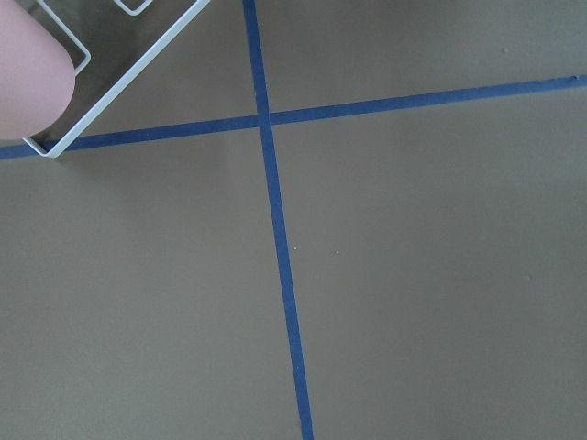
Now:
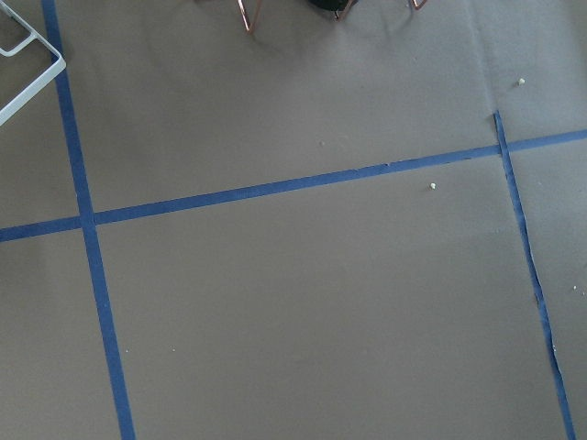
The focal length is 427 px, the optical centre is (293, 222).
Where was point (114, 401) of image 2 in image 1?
[281, 292]
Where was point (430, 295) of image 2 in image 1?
out of view
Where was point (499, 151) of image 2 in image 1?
out of view
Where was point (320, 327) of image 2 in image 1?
[483, 247]
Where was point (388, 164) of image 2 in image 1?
[577, 77]
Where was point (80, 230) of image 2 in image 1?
[257, 129]
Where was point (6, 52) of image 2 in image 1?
out of view
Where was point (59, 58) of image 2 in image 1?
out of view
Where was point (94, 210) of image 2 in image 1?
[271, 110]
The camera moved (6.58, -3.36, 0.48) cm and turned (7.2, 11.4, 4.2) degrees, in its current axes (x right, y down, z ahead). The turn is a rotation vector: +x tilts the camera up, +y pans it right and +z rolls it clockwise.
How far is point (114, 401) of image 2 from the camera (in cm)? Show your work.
Match in image 1: (281, 292)
Lens distortion: small
With the camera's turn undone = (281, 292) rotated by (-7.2, -11.4, -4.2) degrees = (200, 355)
Disparity in x = 200 − 114 = 86 px
Pixels from centre = 200 − 293 = -93 px
Depth = (focal length × move right − pixels from centre × move ahead) ÷ disparity = (427 × 6.58 − (-93) × 0.48) ÷ 86 = (2809.66 − (-44.64)) ÷ 86 = 2854.3 ÷ 86 = 33.2 cm
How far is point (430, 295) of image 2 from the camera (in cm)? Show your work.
Match in image 1: out of view, so can't triangulate
Estimated depth ≈ 40.4 cm
